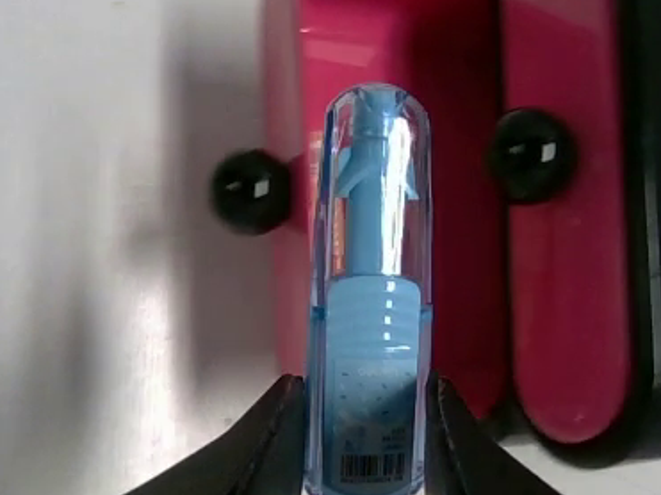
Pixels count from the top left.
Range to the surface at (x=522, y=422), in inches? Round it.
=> 9in
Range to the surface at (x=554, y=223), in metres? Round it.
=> 0.22m
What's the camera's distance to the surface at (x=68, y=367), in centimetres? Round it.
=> 30cm
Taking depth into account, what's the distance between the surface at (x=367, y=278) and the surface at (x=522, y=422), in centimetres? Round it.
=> 13cm
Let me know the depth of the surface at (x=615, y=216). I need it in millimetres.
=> 201mm
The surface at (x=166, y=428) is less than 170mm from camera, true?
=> nope
